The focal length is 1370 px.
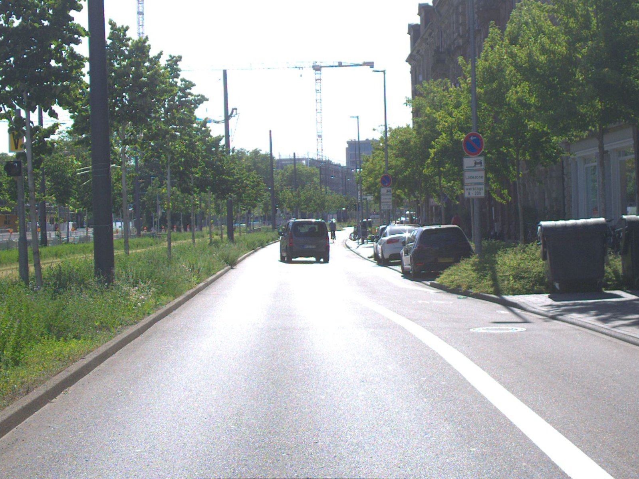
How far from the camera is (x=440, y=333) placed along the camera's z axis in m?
19.0

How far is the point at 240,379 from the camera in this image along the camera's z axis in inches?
531

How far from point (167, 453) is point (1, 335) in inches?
162

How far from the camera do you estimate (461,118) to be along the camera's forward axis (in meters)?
47.9

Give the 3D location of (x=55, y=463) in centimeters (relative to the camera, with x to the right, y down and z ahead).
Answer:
(-169, 143, 874)

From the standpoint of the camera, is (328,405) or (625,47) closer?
(328,405)

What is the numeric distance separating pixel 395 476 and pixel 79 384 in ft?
16.3

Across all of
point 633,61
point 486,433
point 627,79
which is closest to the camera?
point 486,433

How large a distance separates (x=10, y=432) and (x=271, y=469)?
2124 mm

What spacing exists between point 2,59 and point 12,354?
709 cm

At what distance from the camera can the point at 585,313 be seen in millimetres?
22202

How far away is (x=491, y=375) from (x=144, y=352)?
4.52 m

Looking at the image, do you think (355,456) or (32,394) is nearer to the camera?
(355,456)

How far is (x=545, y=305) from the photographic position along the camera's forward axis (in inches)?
964

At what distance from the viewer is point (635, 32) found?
2675 cm

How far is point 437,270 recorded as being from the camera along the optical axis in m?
38.1

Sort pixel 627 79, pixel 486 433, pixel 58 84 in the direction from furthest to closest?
pixel 627 79 > pixel 58 84 > pixel 486 433

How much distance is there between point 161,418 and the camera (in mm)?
10811

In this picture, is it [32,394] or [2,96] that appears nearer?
[32,394]

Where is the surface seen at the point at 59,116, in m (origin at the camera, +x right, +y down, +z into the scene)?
(-3.51, -1.65, 18.41)

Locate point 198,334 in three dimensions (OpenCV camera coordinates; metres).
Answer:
(-1.68, 1.31, 18.96)

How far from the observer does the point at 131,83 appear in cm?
2798

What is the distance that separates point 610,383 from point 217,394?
3.71 m
